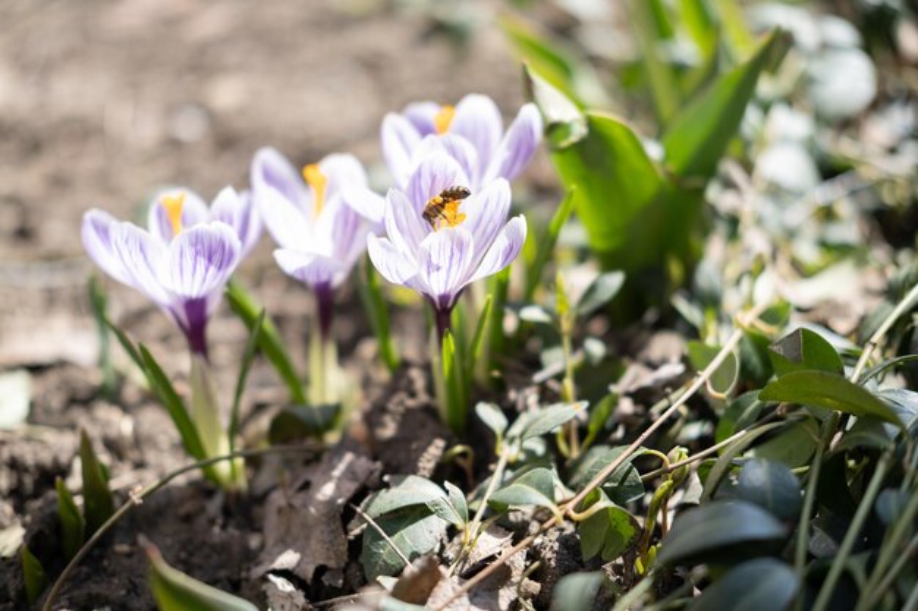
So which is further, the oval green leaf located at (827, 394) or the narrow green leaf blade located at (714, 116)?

The narrow green leaf blade is farther.

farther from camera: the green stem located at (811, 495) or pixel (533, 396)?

That would be pixel (533, 396).

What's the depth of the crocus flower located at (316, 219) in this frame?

Maybe 42.0cm.

